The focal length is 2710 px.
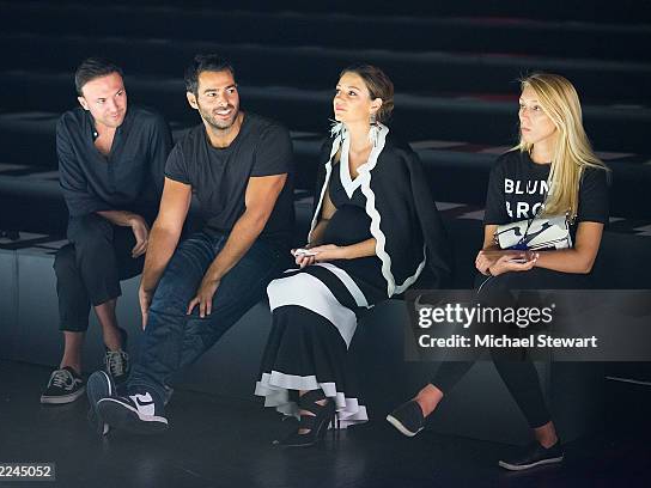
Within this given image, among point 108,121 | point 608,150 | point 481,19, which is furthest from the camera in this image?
point 481,19

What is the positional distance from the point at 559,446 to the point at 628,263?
0.99 meters

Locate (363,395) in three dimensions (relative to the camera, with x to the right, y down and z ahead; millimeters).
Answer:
(118, 474, 8472)

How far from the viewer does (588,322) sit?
8034 millimetres

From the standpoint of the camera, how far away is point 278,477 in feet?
24.7

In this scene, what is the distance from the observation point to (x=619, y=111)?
10.9 m

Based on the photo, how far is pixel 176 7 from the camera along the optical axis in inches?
572

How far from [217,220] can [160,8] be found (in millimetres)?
5820

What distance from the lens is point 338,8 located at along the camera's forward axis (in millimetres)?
14032

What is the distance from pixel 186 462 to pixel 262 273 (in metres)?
0.94

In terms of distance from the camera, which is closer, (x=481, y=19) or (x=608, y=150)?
(x=608, y=150)

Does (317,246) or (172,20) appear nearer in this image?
(317,246)

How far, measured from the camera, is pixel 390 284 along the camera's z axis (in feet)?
27.1

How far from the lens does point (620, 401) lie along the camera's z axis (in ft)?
28.3

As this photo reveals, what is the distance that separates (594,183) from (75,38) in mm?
6742

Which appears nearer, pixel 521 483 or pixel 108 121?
pixel 521 483

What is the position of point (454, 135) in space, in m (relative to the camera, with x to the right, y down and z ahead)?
(0.54, -0.45, 11.34)

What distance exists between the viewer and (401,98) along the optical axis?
1183cm

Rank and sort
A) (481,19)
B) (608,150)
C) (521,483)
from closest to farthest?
(521,483) → (608,150) → (481,19)

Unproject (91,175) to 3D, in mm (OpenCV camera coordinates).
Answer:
(-788, -232, 9118)

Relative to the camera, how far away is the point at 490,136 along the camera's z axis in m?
11.2

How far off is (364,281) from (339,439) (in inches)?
19.1

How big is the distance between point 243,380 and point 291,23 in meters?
5.06
